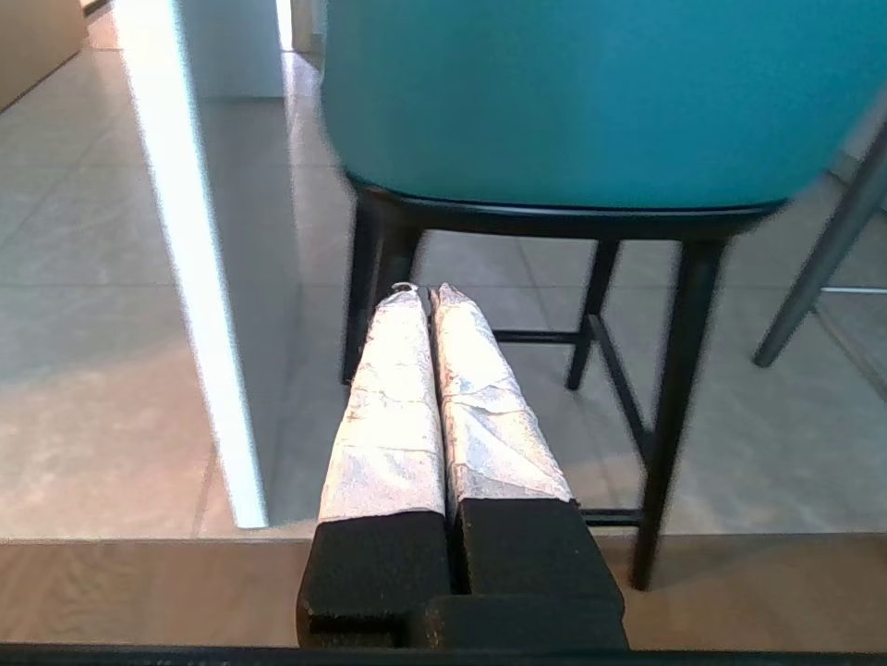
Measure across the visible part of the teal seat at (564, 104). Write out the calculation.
True size ≈ 35.0 cm
Opposite edges: (322, 104), (869, 104)
Size in pixels = 869 - 322 = 547 px
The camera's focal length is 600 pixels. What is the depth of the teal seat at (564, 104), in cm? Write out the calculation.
Distance = focal length × true size / size in pixels = 600 × 35.0 / 547 = 38.4 cm
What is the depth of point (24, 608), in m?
0.74
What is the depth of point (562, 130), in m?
0.37
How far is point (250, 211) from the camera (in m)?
0.69
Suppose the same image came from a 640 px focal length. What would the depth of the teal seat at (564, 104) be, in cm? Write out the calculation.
Distance = focal length × true size / size in pixels = 640 × 35.0 / 547 = 41.0 cm
